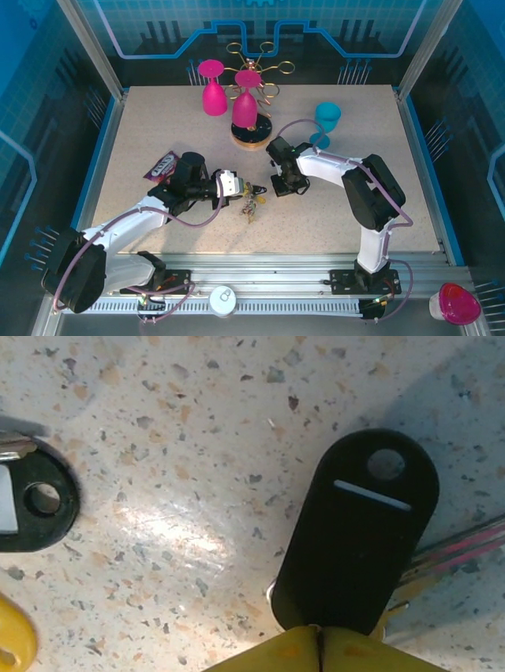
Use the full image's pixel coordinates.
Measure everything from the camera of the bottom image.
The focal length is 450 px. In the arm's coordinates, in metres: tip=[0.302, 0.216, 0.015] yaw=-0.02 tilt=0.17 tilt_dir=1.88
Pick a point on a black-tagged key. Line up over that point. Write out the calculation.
Black-tagged key: pixel (355, 532)
Going straight down, the gripper lands at: (324, 638)
Offset right in the image ≈ 0.006 m
Offset up in the image ≈ 0.027 m
Image right, in the arm's axes = (cos(yaw), sin(yaw)) = (cos(-0.02), sin(-0.02)) = (1.000, -0.020)
Image up, in the arm's axes = (-sin(yaw), cos(yaw)) = (0.020, 1.000)
Move = offset right × image right + offset up × image up = 0.006 × (1.000, -0.020) + 0.027 × (0.020, 1.000) = (0.007, 0.027) m
New position = tip + move = (0.302, 0.216) + (0.007, 0.027) = (0.309, 0.243) m
Distance to move = √(0.007² + 0.027²) = 0.028 m
Lined up before the move (within 0.02 m)? 0.028 ≥ 0.02, so no
